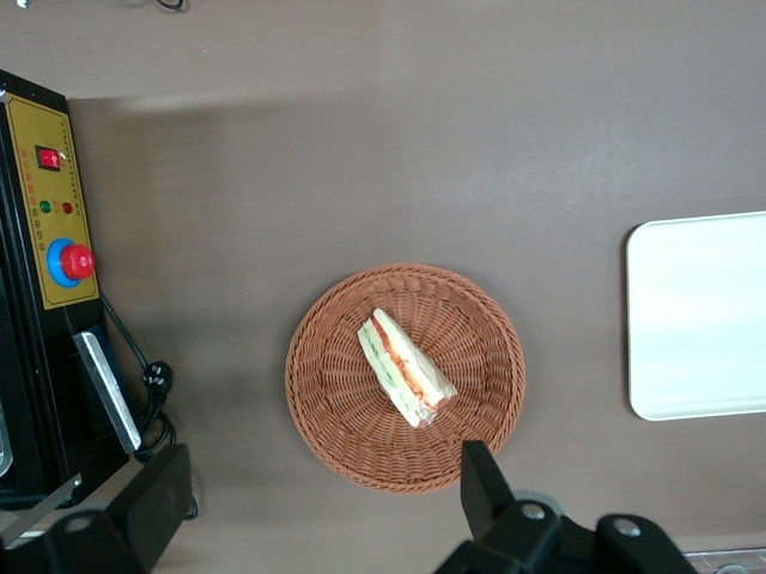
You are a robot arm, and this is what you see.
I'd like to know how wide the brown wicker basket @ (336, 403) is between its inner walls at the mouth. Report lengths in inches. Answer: 10.7 in.
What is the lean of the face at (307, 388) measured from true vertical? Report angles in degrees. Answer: 31°.
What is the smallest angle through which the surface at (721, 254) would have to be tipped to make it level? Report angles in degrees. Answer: 0°.
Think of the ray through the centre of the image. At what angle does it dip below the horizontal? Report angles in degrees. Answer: 83°.
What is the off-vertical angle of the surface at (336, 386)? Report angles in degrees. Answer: 82°.
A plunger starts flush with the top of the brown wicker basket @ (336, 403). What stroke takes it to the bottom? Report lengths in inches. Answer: 1.9 in.
